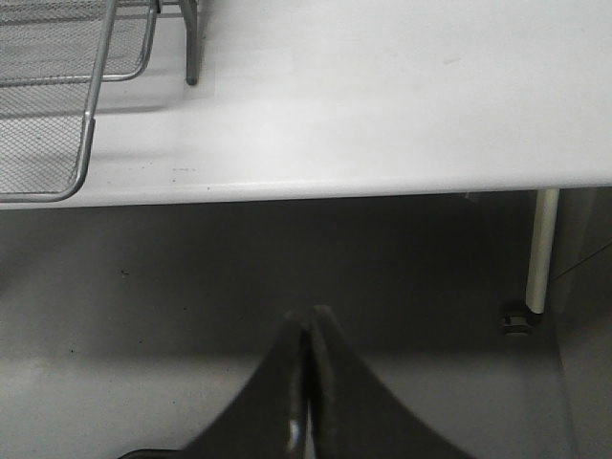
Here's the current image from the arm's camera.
the table leg near (542, 249) camera range ... 0.855 metres
estimated 3D distance, the spot at (206, 409) to the table leg near (542, 249) ... 0.780 metres
camera range to the spot at (330, 16) ... 0.471 metres
deeper object, the spot at (500, 441) vs the spot at (332, 161) ... The spot at (500, 441)
point-to-point distance the spot at (157, 85)–the spot at (330, 16) ... 0.183 metres
the spot at (153, 185) depth estimate ... 0.415 metres
the spot at (206, 409) range from camera ... 1.068 metres
